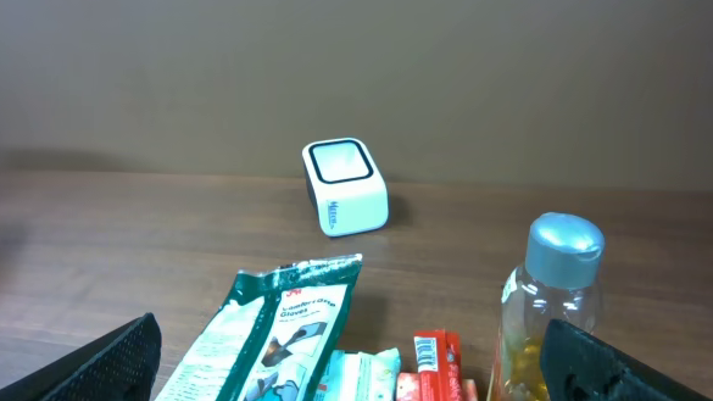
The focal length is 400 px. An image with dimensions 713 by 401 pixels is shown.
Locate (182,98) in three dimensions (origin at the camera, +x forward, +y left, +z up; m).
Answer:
(0.638, 0.286, 0.168)

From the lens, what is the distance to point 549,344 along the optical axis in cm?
9.3

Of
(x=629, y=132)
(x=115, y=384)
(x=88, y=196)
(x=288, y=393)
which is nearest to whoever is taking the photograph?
(x=115, y=384)

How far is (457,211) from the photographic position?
53.6 cm

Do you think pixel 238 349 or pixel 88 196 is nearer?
pixel 238 349

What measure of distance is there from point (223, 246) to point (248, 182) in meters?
0.197

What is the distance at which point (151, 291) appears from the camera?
41.1 centimetres

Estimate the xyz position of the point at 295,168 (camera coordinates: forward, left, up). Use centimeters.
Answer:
(66.0, 10.2, 5.3)

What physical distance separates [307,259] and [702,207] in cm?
51.5

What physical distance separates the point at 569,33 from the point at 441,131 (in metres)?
0.202

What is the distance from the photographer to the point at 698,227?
47.7cm

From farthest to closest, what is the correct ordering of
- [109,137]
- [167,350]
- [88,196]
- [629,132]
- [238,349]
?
[109,137] → [88,196] → [629,132] → [167,350] → [238,349]

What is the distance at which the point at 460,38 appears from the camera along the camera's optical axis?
0.523 metres

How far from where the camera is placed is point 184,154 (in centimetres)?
68.7

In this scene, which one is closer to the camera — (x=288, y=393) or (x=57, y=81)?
(x=288, y=393)

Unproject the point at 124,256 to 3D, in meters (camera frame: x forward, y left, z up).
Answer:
(0.471, 0.279, -0.068)

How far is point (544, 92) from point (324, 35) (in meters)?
0.312

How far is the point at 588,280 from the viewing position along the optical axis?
179 millimetres

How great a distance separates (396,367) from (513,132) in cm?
40.6

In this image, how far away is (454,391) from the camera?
255mm

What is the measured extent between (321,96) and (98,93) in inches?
15.60

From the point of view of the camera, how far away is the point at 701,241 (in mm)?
448
